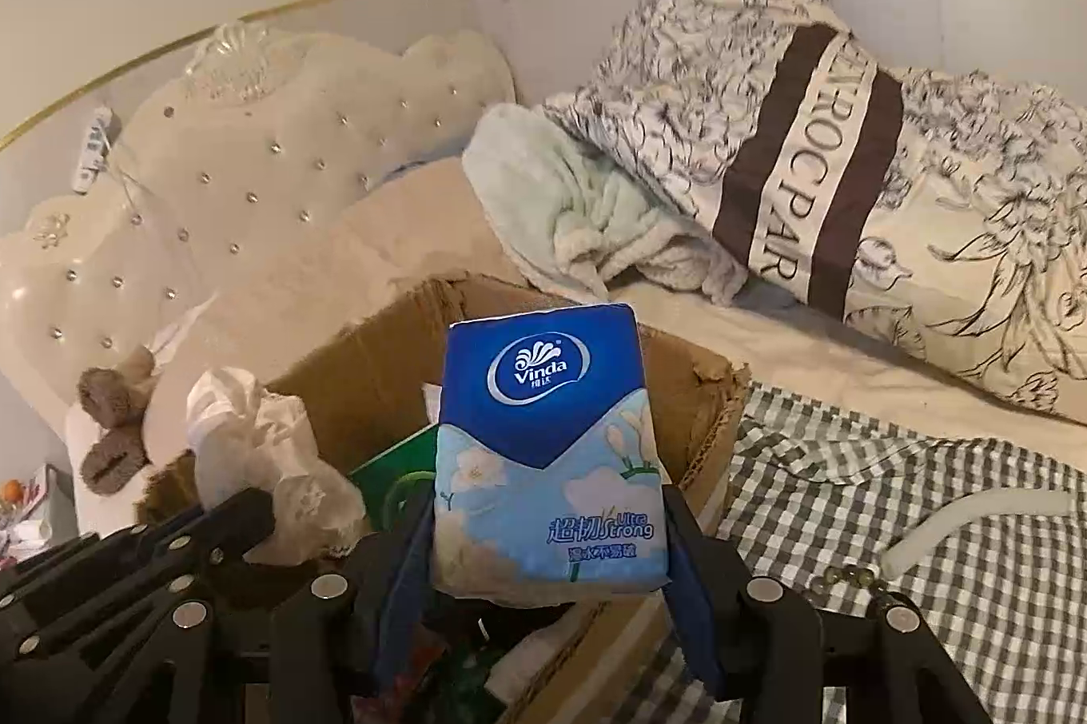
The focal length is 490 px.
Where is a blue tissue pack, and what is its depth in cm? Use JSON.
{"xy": [549, 472], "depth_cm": 10.5}
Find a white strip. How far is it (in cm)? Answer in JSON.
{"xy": [917, 545], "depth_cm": 24.6}
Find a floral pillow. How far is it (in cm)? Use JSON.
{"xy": [798, 144], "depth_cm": 34.9}
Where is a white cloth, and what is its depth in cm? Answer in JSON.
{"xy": [567, 212], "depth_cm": 52.8}
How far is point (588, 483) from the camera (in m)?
0.102
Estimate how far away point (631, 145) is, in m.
0.452
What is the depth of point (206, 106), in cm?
77.0
